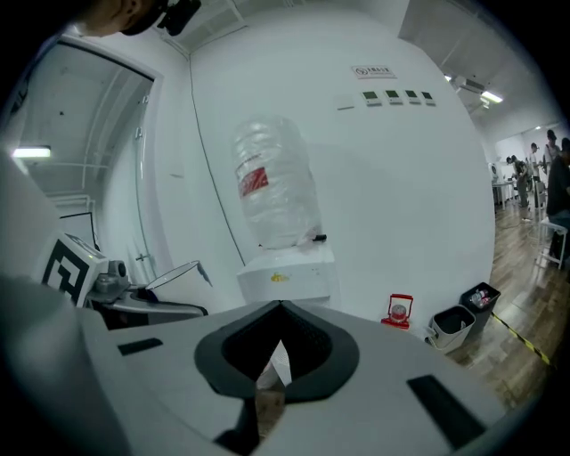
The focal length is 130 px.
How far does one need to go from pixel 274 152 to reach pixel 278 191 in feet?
0.367

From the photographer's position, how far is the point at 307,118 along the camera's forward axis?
509mm

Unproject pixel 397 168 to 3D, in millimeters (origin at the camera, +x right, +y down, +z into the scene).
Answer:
(499, -272, 460)

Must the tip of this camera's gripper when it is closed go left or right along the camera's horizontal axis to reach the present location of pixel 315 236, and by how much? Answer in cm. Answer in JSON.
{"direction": "right", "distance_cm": 10.6}

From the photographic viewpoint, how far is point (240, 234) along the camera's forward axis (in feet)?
2.144

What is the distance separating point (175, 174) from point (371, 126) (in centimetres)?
106.3

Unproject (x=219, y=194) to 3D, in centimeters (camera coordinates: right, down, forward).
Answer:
(-33.7, -18.6, 64.8)

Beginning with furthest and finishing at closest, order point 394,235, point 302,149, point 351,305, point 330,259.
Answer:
1. point 351,305
2. point 394,235
3. point 302,149
4. point 330,259

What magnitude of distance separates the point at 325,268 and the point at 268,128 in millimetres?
418

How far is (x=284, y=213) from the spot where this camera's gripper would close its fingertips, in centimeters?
27.4

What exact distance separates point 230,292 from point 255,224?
557mm

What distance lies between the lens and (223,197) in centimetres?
64.5

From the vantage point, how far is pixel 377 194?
0.501 meters

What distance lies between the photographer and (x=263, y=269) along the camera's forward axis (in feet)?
1.179

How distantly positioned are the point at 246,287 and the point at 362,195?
22.37 inches

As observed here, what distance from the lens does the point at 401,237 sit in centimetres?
49.7

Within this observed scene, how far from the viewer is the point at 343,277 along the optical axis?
57.3 cm

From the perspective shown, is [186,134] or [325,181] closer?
[325,181]

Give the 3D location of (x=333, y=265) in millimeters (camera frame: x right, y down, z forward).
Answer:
(122, 88, 317)

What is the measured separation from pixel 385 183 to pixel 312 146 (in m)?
0.356

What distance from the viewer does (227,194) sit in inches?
25.16

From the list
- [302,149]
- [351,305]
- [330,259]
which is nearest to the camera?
[330,259]

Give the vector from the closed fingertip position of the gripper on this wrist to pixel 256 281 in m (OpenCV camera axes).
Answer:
(-0.072, 0.096, 0.264)

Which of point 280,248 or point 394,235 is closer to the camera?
point 280,248

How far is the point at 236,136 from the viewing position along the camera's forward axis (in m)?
0.385

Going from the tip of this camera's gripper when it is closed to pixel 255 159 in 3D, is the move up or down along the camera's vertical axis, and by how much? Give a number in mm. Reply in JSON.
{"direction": "up", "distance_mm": 254}
